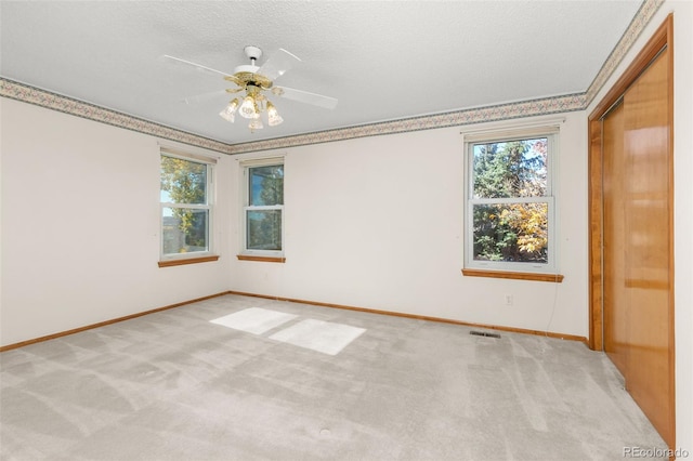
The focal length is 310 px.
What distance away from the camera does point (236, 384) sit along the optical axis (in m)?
2.29

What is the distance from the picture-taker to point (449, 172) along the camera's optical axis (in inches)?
144

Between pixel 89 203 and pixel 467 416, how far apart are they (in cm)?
414

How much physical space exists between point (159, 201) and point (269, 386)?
10.2 ft

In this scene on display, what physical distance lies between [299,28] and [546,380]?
3.03 m

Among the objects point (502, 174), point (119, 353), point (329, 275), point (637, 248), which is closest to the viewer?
point (637, 248)

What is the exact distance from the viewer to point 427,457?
5.21ft

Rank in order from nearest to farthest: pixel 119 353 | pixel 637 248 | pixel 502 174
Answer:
1. pixel 637 248
2. pixel 119 353
3. pixel 502 174

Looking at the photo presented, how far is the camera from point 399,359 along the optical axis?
2.71 m

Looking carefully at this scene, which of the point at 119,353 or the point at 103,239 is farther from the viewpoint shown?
the point at 103,239

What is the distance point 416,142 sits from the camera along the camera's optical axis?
151 inches

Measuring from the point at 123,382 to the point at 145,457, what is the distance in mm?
957

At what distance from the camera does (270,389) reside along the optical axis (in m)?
2.24

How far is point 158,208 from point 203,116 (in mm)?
1366

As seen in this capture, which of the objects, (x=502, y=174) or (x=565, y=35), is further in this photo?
(x=502, y=174)

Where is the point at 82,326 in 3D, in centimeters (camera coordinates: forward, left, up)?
(344, 288, -105)

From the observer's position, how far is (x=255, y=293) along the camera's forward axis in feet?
16.5

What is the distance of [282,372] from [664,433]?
2341 millimetres

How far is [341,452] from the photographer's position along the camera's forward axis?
63.6 inches

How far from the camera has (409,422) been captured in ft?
6.11

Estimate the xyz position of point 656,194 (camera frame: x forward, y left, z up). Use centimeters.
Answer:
(177, -174, 20)

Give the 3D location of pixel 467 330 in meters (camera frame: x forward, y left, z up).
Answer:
(3.45, -1.32, -1.10)
